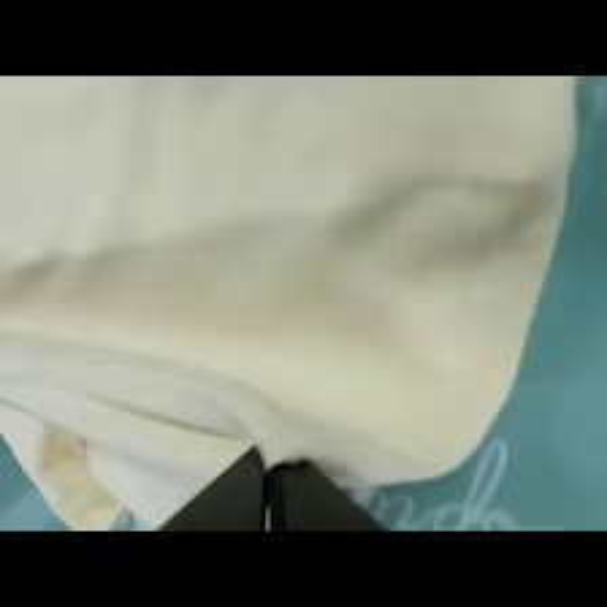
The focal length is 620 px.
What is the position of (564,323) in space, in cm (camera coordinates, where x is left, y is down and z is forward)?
(-8.3, -0.4, 17.1)

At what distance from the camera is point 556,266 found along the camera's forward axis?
6.63 inches

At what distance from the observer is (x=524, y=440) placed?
185 millimetres

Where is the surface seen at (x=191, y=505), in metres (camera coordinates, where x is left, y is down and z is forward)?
(0.017, 0.039, 0.143)

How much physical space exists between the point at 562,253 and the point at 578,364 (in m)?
0.031

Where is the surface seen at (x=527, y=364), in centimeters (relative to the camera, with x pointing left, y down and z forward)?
(-7.6, 0.8, 18.0)

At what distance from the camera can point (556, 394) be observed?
0.583 ft

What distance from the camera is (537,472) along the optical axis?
18.6cm

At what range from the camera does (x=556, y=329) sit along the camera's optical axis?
0.173m

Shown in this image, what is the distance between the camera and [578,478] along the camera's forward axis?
0.182 m

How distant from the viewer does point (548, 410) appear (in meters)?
0.180

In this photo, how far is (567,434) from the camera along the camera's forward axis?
0.590 feet

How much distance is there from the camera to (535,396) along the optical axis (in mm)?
181
